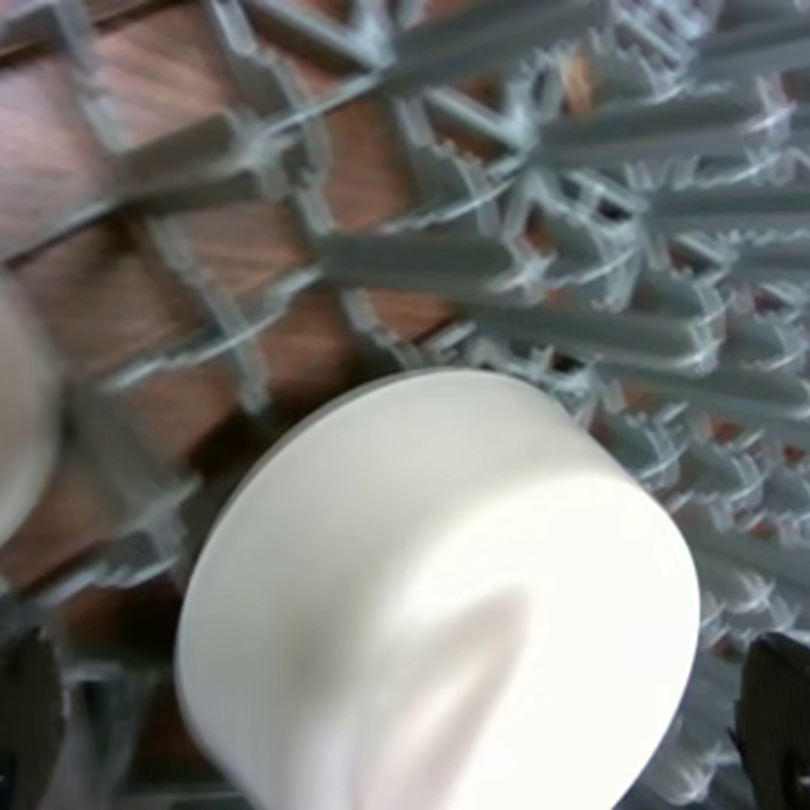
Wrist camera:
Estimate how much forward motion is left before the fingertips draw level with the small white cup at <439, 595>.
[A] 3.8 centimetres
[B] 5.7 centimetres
[A]
